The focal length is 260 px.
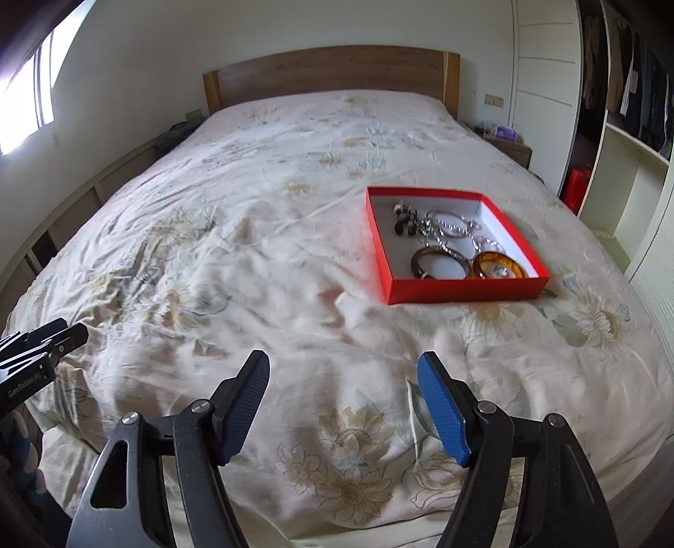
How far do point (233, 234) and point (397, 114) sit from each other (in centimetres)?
118.1

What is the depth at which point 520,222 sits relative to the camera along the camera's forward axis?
0.360 m

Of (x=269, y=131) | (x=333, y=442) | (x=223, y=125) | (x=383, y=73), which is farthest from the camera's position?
(x=383, y=73)

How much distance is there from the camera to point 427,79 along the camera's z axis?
129.3 cm

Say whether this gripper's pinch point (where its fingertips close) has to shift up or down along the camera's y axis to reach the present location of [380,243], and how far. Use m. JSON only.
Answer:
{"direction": "up", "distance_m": 0.084}

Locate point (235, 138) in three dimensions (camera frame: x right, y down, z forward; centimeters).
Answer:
(-48.1, -66.6, 95.0)

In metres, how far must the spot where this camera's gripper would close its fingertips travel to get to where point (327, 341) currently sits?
0.098

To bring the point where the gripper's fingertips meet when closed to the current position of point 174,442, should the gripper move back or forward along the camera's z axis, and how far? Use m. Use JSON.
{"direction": "back", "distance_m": 0.077}

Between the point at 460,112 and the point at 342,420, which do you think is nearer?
the point at 342,420

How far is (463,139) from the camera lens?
780 mm

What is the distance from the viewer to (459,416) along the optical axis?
0.067 metres

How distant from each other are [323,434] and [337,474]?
33 mm

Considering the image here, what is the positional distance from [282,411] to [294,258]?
0.195 metres

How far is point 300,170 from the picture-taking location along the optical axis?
0.519 m

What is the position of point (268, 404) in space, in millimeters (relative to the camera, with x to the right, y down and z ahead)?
(-56, 88, 177)

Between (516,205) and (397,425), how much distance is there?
1.478ft

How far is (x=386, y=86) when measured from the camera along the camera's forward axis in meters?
1.362

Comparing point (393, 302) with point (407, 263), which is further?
point (407, 263)

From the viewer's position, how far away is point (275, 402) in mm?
178

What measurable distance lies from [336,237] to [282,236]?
82mm

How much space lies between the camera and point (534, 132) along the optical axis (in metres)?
1.181

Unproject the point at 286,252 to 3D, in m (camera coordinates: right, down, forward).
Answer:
(-0.075, -0.046, 0.337)

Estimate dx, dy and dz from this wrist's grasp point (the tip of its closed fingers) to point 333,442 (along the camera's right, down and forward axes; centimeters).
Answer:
(-0.8, 7.4, 3.2)

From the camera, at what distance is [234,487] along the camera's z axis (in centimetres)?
14.5

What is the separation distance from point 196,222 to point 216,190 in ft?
0.428

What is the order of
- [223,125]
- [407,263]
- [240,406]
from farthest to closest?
[223,125] > [407,263] > [240,406]

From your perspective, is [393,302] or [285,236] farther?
[285,236]
